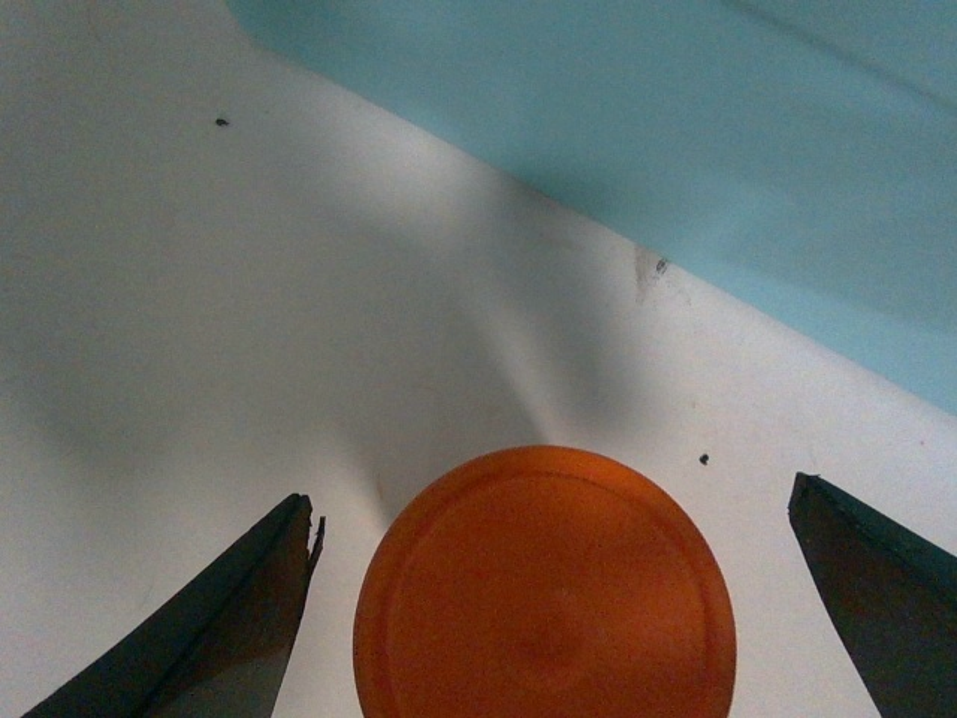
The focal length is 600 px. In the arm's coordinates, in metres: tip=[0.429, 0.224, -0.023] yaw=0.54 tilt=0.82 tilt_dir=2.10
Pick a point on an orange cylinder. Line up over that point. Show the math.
Orange cylinder: pixel (546, 593)
Where the gripper would land: (526, 499)
Error right in the image ≈ 0.000 m
Error up in the image ≈ -0.013 m
Image right, in the arm's axes = (cos(yaw), sin(yaw)) = (cos(0.54), sin(0.54)) = (0.858, 0.514)
Image up, in the arm's axes = (-sin(yaw), cos(yaw)) = (-0.514, 0.858)
Move = error right * image right + error up * image up = 0.000 * (0.858, 0.514) + (-0.013) * (-0.514, 0.858) = (0.007, -0.011) m
New position = tip + move = (0.429, 0.224) + (0.007, -0.011) = (0.436, 0.213) m
Length of the move = sqrt(0.007^2 + (-0.011)^2) = 0.013 m
Lined up already (within 0.02 m)? 0.013 < 0.02, so yes
